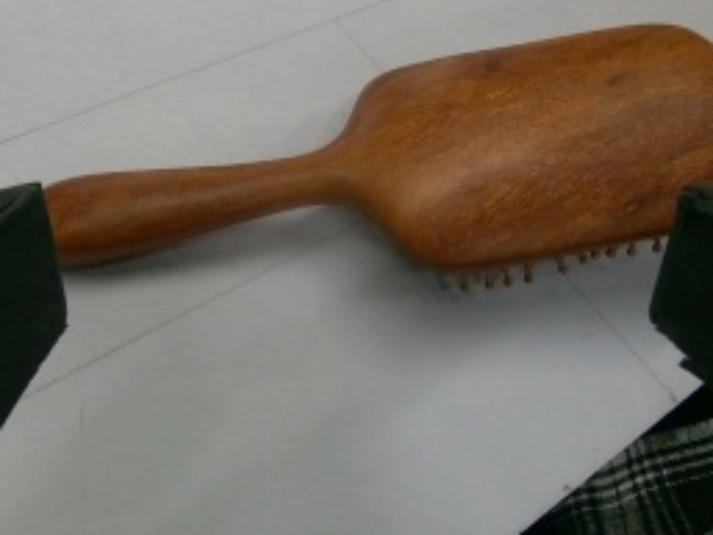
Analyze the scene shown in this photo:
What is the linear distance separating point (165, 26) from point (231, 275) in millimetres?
122

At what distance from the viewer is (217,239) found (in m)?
0.203

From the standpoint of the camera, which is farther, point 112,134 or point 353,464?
point 112,134

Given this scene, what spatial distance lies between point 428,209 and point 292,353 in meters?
0.061

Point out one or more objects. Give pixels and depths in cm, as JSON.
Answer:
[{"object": "brush", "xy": [509, 148], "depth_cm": 18.5}]

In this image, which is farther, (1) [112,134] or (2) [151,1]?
(2) [151,1]

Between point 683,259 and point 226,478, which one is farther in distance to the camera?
point 226,478

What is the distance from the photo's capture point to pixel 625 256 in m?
0.226

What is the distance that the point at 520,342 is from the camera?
0.663 ft

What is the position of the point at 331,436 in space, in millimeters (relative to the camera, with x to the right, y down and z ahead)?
(-8, 50, 178)

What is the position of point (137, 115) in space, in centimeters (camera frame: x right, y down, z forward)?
(-8.3, -5.8, 22.3)

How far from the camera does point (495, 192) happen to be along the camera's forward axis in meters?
0.180

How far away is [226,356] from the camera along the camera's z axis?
184 millimetres

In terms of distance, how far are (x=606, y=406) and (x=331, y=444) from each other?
8.9 cm

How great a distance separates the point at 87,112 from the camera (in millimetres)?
220

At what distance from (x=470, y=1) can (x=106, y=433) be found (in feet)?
0.788

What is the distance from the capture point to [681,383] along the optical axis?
20.4 centimetres

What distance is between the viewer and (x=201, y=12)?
0.254 meters
